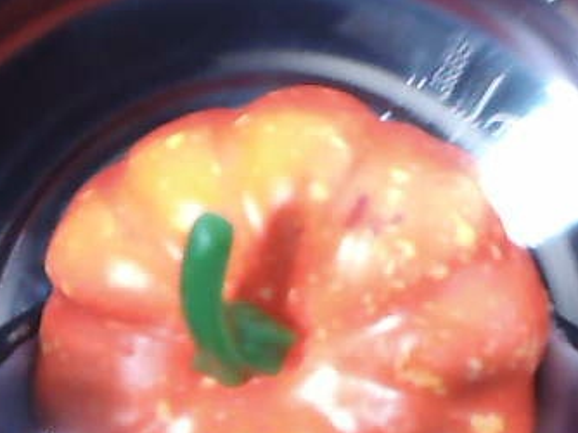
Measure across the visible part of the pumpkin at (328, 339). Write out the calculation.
Actual size ~ 7.6 cm
Edges: (40, 339), (545, 339)
Apparent size = 545 - 40 = 505 px
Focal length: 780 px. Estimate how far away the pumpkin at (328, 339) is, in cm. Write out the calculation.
Distance = focal length * actual size / apparent size = 780 * 7.6 / 505 = 11.7 cm
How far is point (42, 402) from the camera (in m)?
0.12
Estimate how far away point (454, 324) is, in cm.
10.9
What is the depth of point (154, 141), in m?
0.12
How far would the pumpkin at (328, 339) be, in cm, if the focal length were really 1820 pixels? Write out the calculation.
Distance = focal length * actual size / apparent size = 1820 * 7.6 / 505 = 27.4 cm
